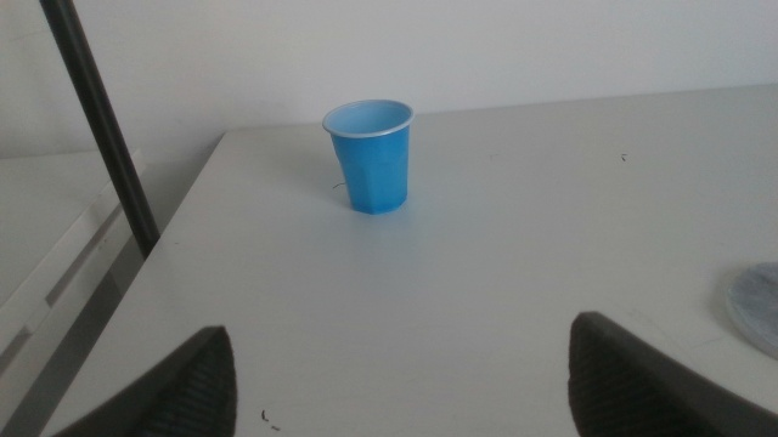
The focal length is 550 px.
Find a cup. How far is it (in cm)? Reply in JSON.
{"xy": [370, 154], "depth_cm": 41.5}
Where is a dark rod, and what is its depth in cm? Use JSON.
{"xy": [105, 121], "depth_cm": 42.3}
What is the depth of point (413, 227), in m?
0.43
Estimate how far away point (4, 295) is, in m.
0.40
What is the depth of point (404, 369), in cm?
30.6
